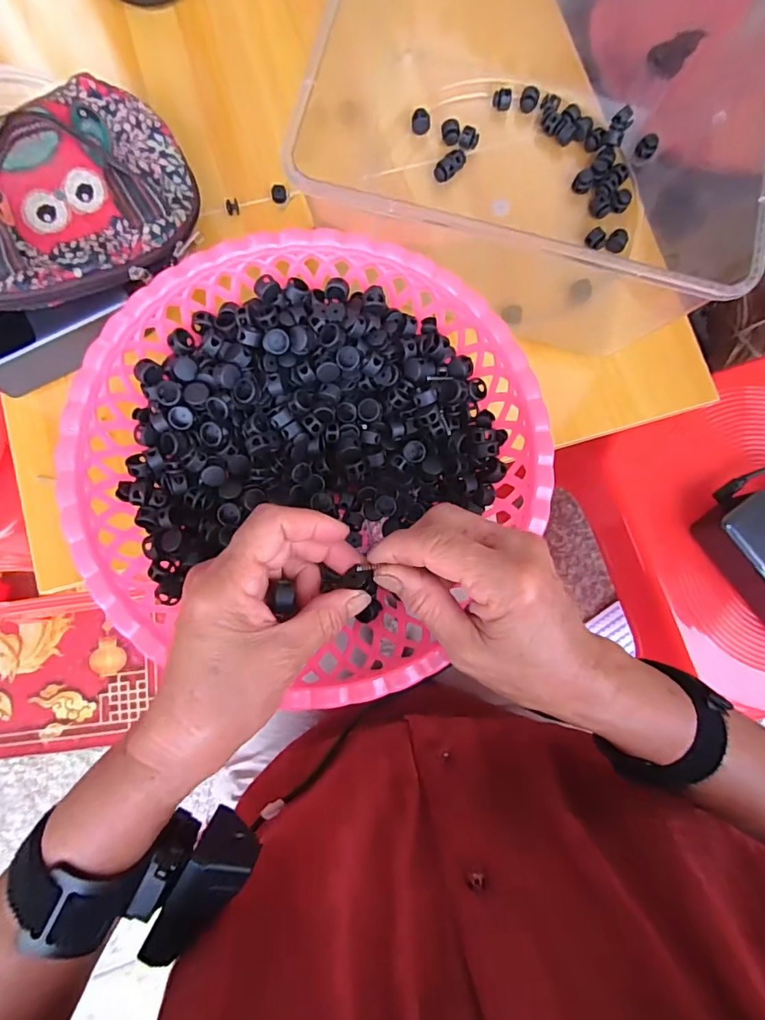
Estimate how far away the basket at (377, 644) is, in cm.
35.1
